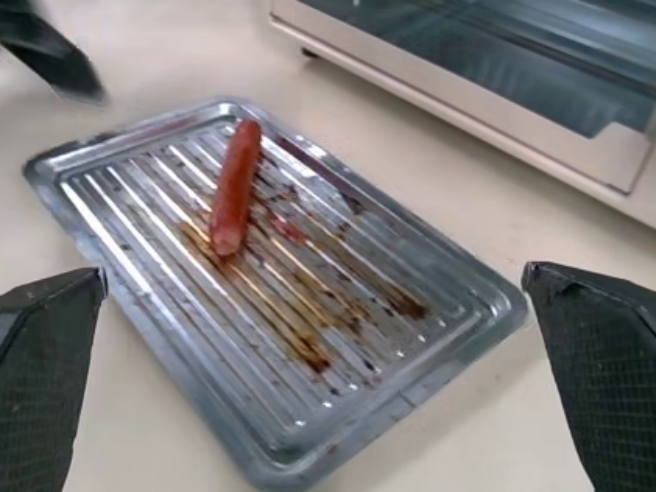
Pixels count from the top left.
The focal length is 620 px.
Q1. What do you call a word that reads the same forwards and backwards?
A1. A palindrome

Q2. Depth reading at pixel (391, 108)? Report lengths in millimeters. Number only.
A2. 403

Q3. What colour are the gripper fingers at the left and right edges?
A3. Black

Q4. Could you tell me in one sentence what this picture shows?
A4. A single sausage lies on a greasy, ridged metal tray on a pale surface, with a glass-fronted appliance behind it and dark gripper fingers at the edges.

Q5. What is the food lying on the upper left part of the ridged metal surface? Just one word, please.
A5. Sausage

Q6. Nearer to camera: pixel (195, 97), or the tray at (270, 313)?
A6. tray at (270, 313)

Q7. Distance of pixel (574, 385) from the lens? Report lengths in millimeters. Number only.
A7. 91

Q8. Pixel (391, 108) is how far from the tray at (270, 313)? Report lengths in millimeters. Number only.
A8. 196

